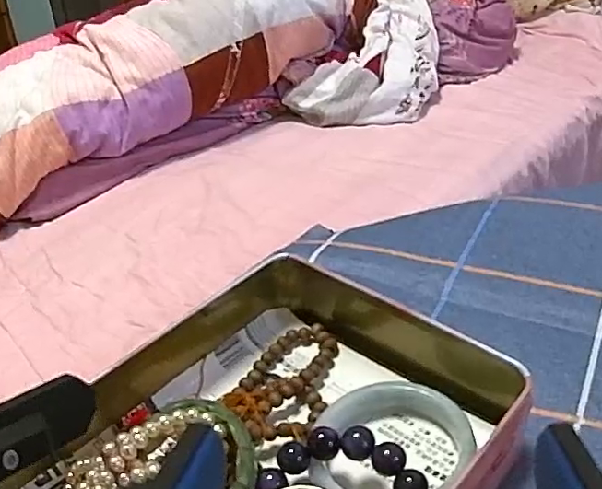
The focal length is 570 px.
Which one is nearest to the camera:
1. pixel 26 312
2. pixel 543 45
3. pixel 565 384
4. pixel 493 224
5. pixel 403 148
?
pixel 565 384

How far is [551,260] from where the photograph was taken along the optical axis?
31.9cm

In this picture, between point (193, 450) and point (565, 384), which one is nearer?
point (193, 450)

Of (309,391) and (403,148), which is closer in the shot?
(309,391)

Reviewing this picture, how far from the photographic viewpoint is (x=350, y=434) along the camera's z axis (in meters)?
0.210

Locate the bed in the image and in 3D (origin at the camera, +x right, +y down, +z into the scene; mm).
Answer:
(225,230), at (-97, -18, 723)

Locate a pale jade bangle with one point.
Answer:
[437, 405]

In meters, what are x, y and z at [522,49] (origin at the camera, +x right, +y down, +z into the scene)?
(0.529, -0.492, 1.259)

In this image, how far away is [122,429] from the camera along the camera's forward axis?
0.249 metres

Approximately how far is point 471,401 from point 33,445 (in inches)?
7.32

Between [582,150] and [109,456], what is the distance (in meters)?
0.987

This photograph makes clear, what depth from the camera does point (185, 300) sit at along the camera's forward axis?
24.01 inches

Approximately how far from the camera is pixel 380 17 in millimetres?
1053

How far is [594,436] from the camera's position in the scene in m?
0.219

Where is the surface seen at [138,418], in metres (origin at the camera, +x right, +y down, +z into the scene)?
(-0.079, 0.081, 0.253)

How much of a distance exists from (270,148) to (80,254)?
0.355 m

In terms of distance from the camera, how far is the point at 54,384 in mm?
143

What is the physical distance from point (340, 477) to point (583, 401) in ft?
0.399

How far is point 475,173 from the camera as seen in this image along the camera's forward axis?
0.764 meters
